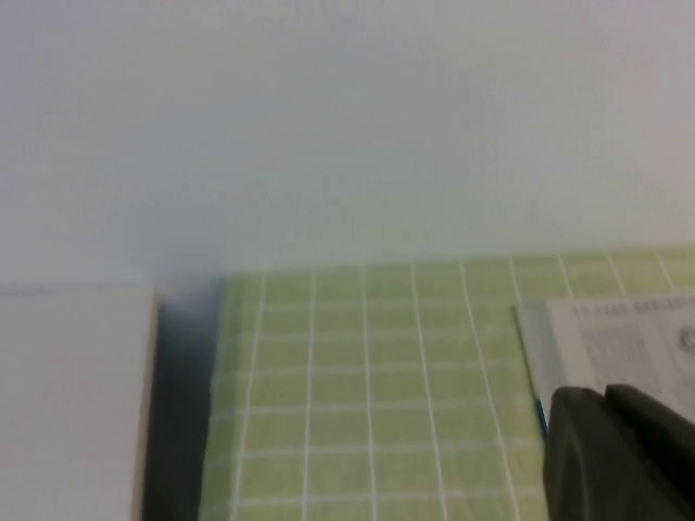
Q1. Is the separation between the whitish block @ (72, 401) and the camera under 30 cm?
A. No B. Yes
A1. A. No

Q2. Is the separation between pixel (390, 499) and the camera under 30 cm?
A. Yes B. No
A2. B. No

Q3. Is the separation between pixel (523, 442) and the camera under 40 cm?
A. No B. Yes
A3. A. No

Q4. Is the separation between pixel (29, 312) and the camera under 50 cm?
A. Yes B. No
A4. B. No

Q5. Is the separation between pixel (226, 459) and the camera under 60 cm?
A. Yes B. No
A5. A. Yes

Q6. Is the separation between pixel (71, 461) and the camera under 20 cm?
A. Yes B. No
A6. B. No

